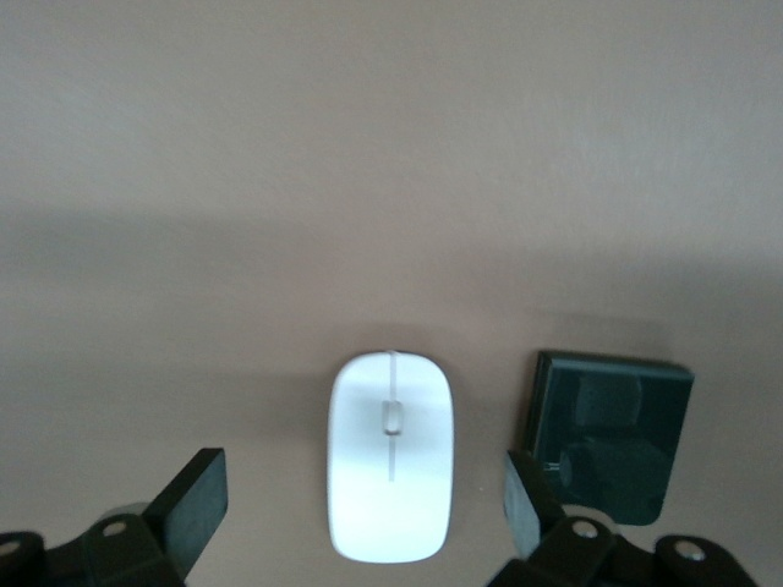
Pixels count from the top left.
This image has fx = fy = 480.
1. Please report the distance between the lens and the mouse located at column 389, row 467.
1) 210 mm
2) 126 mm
1
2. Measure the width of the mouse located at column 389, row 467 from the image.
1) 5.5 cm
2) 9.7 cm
1
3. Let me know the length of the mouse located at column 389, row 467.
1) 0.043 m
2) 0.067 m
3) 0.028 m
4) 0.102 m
4
